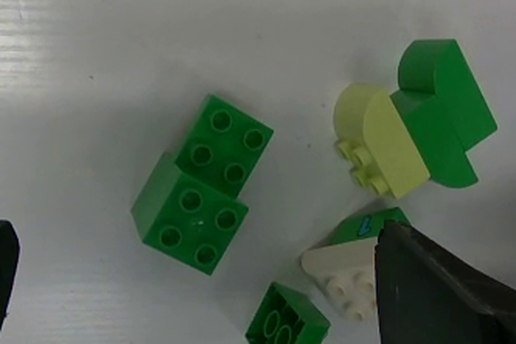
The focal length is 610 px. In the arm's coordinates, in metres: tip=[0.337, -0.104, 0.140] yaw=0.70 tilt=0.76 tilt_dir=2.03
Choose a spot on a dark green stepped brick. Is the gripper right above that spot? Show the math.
Dark green stepped brick: at (187, 220)
Spot straight below the gripper: (123, 165)
Gap right in the image ~ 0.020 m
Gap up in the image ~ -0.015 m
Image right, in the arm's axes = (cos(yaw), sin(yaw)) = (cos(0.70), sin(0.70)) = (0.765, 0.644)
Image up, in the arm's axes = (-sin(yaw), cos(yaw)) = (-0.644, 0.765)
Move = gap right * image right + gap up * image up = 0.020 * (0.765, 0.644) + (-0.015) * (-0.644, 0.765) = (0.025, 0.001) m
Target = tip + move = (0.337, -0.104) + (0.025, 0.001) = (0.362, -0.103) m
Distance to move = sqrt(0.025**2 + 0.001**2) = 0.025 m
Lined up (within 0.02 m)? 0.025 >= 0.02, so no
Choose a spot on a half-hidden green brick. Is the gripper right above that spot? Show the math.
Half-hidden green brick: at (221, 150)
Spot straight below the gripper: (123, 165)
Gap right in the image ~ 0.038 m
Gap up in the image ~ 0.009 m
Image right, in the arm's axes = (cos(yaw), sin(yaw)) = (cos(0.70), sin(0.70)) = (0.765, 0.644)
Image up, in the arm's axes = (-sin(yaw), cos(yaw)) = (-0.644, 0.765)
Move = gap right * image right + gap up * image up = 0.038 * (0.765, 0.644) + 0.009 * (-0.644, 0.765) = (0.023, 0.031) m
Target = tip + move = (0.337, -0.104) + (0.023, 0.031) = (0.360, -0.073) m
Distance to move = sqrt(0.023**2 + 0.031**2) = 0.039 m
Lined up (within 0.02 m)? 0.039 >= 0.02, so no
